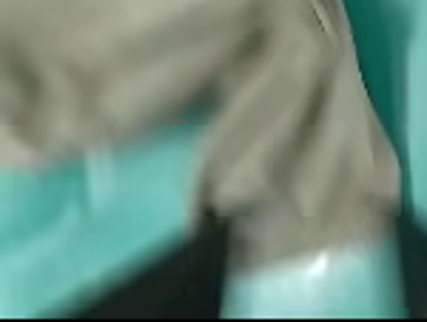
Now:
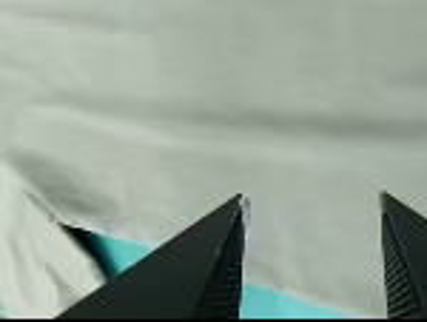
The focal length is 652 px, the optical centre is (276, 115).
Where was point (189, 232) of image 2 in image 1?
on the gripper
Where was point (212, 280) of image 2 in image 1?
on the gripper
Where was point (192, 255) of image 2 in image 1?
on the gripper
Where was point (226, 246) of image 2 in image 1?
on the gripper
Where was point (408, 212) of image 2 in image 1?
on the gripper
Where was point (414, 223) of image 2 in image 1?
on the gripper
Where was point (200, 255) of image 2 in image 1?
on the gripper
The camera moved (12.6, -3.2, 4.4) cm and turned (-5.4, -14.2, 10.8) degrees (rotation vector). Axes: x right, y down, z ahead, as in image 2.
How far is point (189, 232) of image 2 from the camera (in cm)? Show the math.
Same point in image 1: it moves with the camera, so can't triangulate
Depth by eye: about 13.8 cm
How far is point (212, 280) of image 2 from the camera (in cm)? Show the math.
Same point in image 1: it moves with the camera, so can't triangulate
Depth by eye: about 12.3 cm
